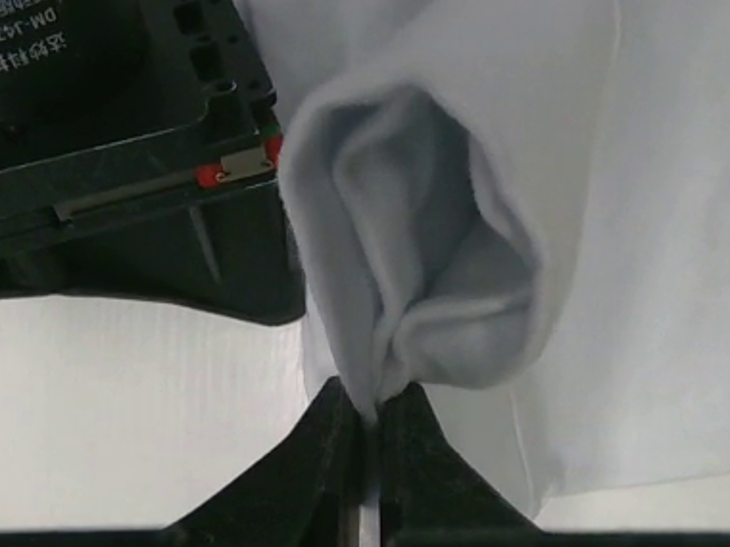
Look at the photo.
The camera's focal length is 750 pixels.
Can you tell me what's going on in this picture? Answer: Black gripper jaws are pinching a fold of pale grey-white cloth on a white surface, next to a black device with white lettering and small red parts.
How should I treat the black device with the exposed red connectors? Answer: Gently, without tugging the connectors.
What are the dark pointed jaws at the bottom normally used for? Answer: They are used for grasping and holding things.
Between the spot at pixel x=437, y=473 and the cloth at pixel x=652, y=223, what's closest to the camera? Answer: The spot at pixel x=437, y=473 is nearer.
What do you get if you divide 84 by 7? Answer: 84 divided by 7 is 12.
